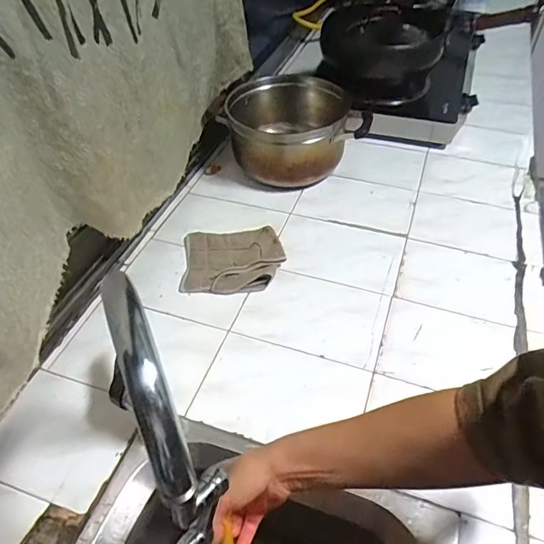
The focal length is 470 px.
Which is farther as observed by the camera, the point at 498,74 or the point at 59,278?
the point at 498,74

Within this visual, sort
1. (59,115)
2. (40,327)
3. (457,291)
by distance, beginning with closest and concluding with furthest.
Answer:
1. (59,115)
2. (40,327)
3. (457,291)

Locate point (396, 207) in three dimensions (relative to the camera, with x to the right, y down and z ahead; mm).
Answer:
(237, -122, 891)

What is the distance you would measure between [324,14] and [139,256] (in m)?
0.95

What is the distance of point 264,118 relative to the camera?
1031 mm

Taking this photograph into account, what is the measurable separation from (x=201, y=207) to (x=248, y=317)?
28.4 cm

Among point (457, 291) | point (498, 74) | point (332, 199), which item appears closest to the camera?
point (457, 291)

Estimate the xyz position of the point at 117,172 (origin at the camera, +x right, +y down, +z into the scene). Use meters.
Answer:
(-0.227, -0.146, 0.687)

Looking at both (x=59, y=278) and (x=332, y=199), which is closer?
(x=59, y=278)

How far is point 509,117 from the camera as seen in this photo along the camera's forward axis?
3.644 ft

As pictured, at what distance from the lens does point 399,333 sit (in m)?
0.70

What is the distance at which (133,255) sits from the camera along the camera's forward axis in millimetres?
856

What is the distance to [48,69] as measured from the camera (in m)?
0.54

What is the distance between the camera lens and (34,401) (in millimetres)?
637

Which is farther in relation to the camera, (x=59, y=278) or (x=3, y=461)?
(x=59, y=278)

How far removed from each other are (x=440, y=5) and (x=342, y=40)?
40.5 cm

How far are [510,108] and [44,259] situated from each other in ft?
3.55

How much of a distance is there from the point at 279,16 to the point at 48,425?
125.8 cm

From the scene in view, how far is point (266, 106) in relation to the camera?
100.0 centimetres

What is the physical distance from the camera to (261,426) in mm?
609

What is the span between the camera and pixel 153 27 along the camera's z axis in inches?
27.86

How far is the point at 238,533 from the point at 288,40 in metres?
1.45

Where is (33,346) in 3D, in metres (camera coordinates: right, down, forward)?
(-0.311, 0.097, 0.608)
